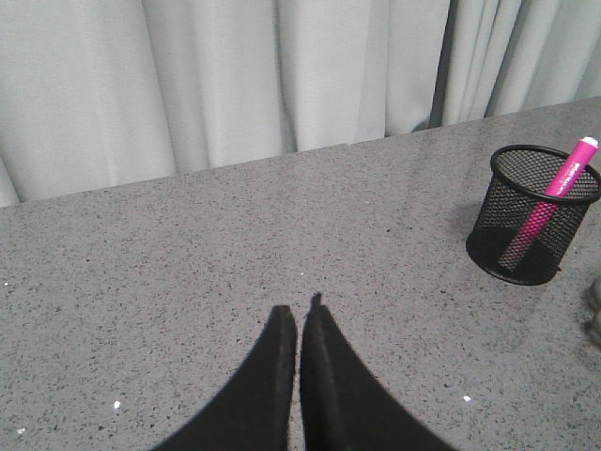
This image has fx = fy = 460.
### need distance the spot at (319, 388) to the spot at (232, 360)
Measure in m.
0.277

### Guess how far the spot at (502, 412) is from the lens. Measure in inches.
12.3

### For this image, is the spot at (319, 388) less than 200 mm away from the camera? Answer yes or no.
yes

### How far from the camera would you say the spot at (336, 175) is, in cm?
54.3

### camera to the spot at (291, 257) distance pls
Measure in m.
0.425

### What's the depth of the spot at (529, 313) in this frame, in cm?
38.4

